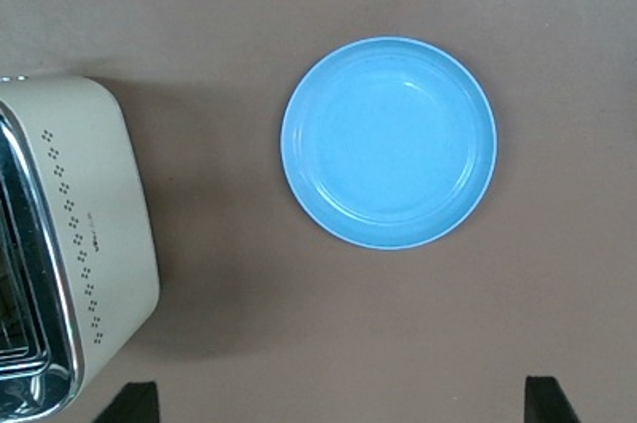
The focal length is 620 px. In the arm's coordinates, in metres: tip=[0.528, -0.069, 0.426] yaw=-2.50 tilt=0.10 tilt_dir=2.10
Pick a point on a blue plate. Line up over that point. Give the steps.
Blue plate: pixel (389, 135)
Where the gripper would land: (379, 142)
Offset right in the image ≈ 0.009 m
Offset up in the image ≈ 0.006 m
Image right, in the arm's axes = (cos(yaw), sin(yaw)) = (cos(-2.50), sin(-2.50)) = (-0.801, -0.598)
Image up, in the arm's axes = (-sin(yaw), cos(yaw)) = (0.598, -0.801)
Move = offset right × image right + offset up × image up = 0.009 × (-0.801, -0.598) + 0.006 × (0.598, -0.801) = (-0.004, -0.010) m
Goal = tip + move = (0.528, -0.069) + (-0.004, -0.010) = (0.524, -0.079) m
Distance to move = √((-0.004)² + (-0.010)²) = 0.011 m
Already lined up (within 0.02 m)? 0.011 < 0.02, so yes
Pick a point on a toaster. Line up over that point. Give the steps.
Toaster: pixel (10, 164)
Where the gripper would land: (379, 142)
Offset right in the image ≈ -0.245 m
Offset up in the image ≈ 0.018 m, after correcting for the viewing angle (in raw pixels, the point is below the landing spot)
Image right, in the arm's axes = (cos(yaw), sin(yaw)) = (cos(-2.50), sin(-2.50)) = (-0.801, -0.598)
Image up, in the arm's axes = (-sin(yaw), cos(yaw)) = (0.598, -0.801)
Move = offset right × image right + offset up × image up = -0.245 × (-0.801, -0.598) + 0.018 × (0.598, -0.801) = (0.207, 0.132) m
Goal = tip + move = (0.528, -0.069) + (0.207, 0.132) = (0.735, 0.063) m
Distance to move = √(0.207² + 0.132²) = 0.246 m
Already lined up (within 0.02 m)? 0.246 ≥ 0.02, so no
